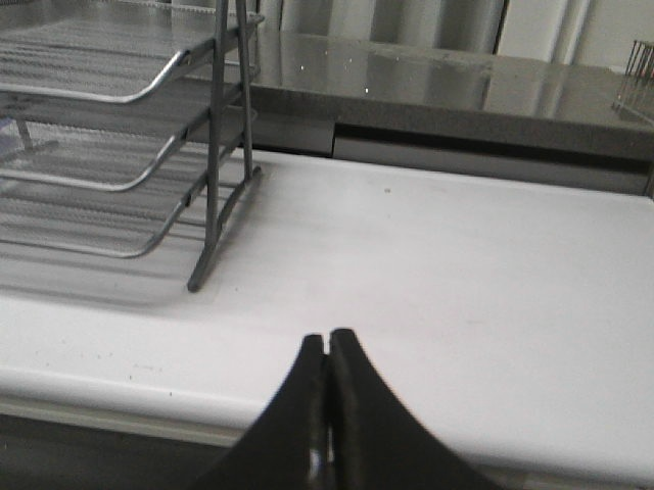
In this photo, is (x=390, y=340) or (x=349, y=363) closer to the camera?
(x=349, y=363)

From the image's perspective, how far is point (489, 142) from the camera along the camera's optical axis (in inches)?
27.87

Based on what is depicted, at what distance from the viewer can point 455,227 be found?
587 millimetres

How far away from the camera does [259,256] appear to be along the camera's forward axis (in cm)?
48.8

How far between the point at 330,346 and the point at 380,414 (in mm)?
33

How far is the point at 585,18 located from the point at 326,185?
841 millimetres

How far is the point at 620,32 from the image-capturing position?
1.129 m

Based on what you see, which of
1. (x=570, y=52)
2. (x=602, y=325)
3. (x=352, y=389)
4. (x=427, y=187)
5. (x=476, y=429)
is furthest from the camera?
(x=570, y=52)

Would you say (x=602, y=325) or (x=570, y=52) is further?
(x=570, y=52)

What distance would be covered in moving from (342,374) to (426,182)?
62.6 cm

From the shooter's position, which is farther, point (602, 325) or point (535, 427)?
point (602, 325)

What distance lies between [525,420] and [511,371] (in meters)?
0.045

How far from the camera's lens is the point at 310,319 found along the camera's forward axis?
414mm

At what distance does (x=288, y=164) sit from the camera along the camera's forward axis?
70.0 cm

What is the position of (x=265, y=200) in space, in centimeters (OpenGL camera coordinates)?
(-7.0, 3.9, -60.0)

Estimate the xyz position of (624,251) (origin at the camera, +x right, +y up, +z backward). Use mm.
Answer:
(340, -21, -574)

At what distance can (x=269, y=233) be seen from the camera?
1.741 ft

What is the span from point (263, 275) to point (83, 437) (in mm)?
189

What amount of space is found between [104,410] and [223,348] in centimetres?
8.6

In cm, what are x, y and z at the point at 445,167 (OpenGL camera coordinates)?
(17.5, 9.4, -72.7)

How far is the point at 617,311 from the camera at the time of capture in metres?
0.466

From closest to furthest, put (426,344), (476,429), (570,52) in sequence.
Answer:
(476,429) → (426,344) → (570,52)

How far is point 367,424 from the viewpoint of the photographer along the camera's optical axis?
7.5 centimetres
